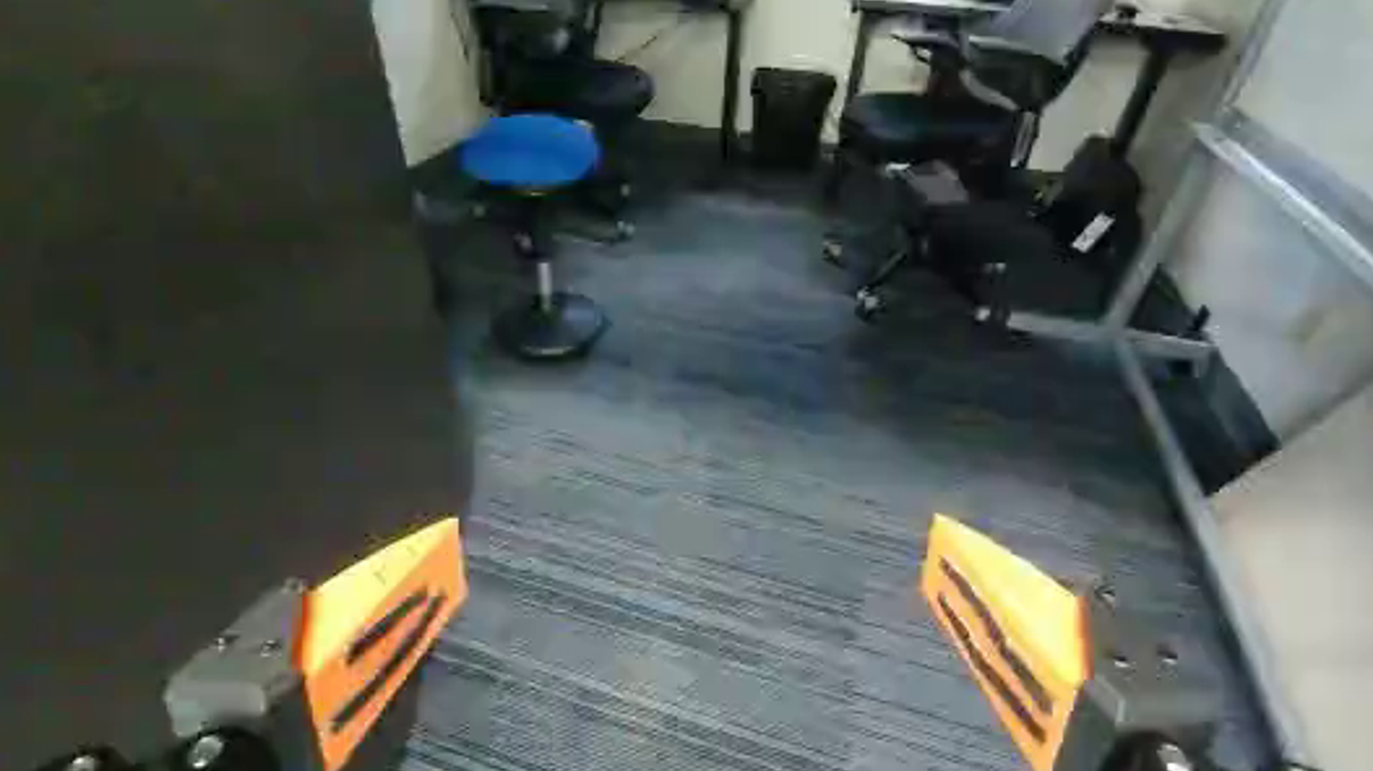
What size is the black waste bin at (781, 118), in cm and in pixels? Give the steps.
Physical size: about 31.2 cm
Opposite edges: (754, 116), (821, 122)
Apparent size = sqrt((821 - 754)^2 + (122 - 116)^2) = 67 px
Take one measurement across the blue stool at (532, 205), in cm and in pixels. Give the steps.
Physical size: about 60.5 cm
Opposite edges: (527, 114), (542, 359)
Apparent size = sqrt((542 - 527)^2 + (359 - 114)^2) = 245 px
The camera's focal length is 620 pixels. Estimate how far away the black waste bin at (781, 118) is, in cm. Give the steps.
Depth = focal length * physical size / apparent size = 620 * 31.2 / 67 = 288.7 cm
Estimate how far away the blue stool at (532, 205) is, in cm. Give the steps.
Depth = focal length * physical size / apparent size = 620 * 60.5 / 245 = 153.1 cm
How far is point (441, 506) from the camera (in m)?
1.17
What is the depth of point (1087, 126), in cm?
265.1
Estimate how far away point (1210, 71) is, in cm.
205.6
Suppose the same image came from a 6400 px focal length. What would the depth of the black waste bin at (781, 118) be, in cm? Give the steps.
Depth = focal length * physical size / apparent size = 6400 * 31.2 / 67 = 2980.3 cm
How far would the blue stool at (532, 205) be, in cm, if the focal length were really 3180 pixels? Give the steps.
Depth = focal length * physical size / apparent size = 3180 * 60.5 / 245 = 785.3 cm
